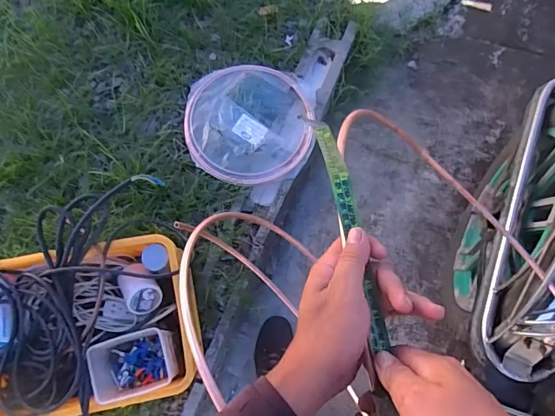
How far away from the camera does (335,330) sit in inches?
12.95

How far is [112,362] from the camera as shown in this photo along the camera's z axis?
1.02m

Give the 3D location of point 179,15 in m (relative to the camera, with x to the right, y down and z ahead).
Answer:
(-0.328, -0.646, 1.448)

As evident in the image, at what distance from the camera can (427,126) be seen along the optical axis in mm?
1414

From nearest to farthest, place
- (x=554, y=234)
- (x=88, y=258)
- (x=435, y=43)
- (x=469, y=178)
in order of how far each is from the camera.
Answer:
(x=554, y=234)
(x=88, y=258)
(x=469, y=178)
(x=435, y=43)

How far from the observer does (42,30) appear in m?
1.41

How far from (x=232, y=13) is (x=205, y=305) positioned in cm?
95.7

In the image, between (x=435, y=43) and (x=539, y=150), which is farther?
(x=435, y=43)

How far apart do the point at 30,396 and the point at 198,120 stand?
837 mm

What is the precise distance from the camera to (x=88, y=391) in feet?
3.02

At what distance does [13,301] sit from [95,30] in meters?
0.91

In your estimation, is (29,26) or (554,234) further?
(29,26)

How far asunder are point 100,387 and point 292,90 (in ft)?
3.25

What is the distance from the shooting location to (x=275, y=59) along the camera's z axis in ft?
4.68

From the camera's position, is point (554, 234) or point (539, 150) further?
point (539, 150)

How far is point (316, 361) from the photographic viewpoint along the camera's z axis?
0.33m

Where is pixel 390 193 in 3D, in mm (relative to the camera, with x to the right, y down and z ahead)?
(355, -45, 1363)

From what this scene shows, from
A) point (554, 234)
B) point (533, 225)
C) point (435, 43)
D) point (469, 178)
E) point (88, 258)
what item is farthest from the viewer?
point (435, 43)

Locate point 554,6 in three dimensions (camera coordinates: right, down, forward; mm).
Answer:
(941, -685, 1467)

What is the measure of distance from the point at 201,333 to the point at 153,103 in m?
0.72

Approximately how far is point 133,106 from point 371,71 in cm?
77.7

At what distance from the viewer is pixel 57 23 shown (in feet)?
4.70

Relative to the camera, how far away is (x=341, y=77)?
1404 millimetres
